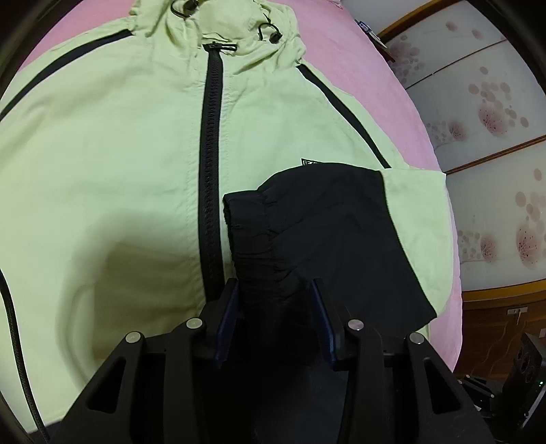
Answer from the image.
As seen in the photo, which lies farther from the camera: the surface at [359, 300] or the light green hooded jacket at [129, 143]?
That's the surface at [359, 300].

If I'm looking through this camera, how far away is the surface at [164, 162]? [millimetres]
The camera is 113 millimetres from the surface at [164, 162].

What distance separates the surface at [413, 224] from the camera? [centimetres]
That's 24.6 centimetres.

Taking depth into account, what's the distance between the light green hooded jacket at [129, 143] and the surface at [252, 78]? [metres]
Around 0.128 metres.

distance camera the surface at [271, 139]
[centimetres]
About 16.4 centimetres.

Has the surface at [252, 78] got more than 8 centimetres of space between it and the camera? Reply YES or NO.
YES

